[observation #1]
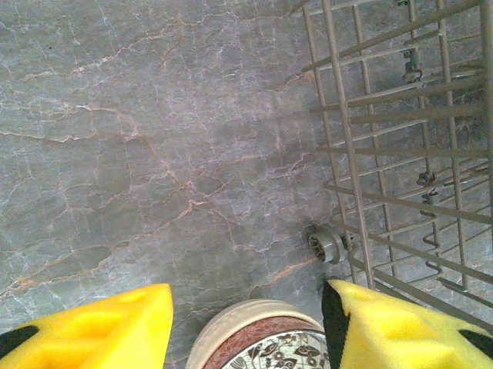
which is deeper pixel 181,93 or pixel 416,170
Pixel 416,170.
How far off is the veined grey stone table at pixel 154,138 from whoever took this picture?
22.2 cm.
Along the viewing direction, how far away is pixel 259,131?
25.1 cm.
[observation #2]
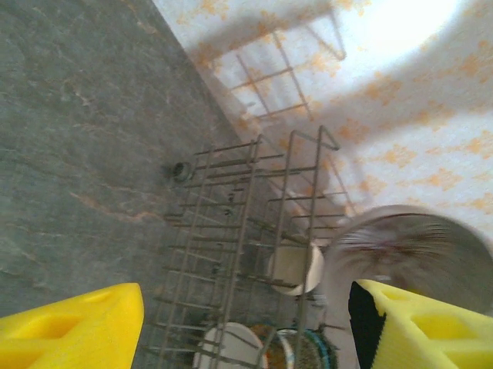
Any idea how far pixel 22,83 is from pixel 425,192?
65.6 cm.
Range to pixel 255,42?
47.6 cm.
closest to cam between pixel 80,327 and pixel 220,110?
Pixel 80,327.
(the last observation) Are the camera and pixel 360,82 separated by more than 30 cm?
Yes.
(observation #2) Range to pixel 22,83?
32.1 cm.
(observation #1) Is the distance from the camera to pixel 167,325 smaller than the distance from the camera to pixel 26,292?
Yes.
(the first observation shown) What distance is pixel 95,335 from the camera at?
7.3 cm.
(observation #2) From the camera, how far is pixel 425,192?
58.1 cm.
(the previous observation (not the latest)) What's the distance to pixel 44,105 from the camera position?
19.6 cm.
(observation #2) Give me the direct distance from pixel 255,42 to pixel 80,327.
48.7 cm.
